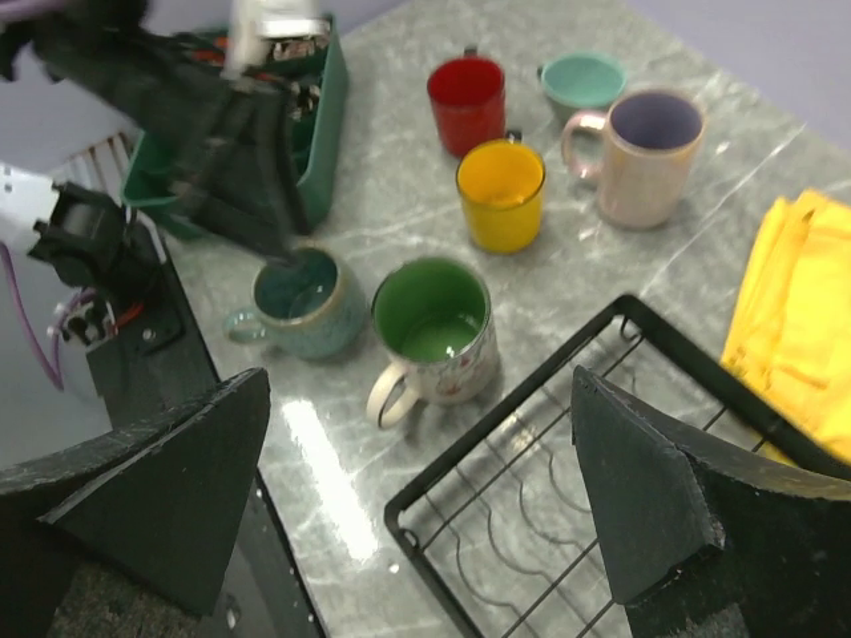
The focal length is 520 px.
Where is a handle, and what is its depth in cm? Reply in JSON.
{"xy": [386, 418], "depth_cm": 45.1}
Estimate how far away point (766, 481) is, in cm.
7.0
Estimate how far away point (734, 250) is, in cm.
53.2
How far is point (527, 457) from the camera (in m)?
0.47
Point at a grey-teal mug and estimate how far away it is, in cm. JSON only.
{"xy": [329, 302], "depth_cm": 48.2}
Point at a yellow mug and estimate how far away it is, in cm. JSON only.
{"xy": [500, 178], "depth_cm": 56.4}
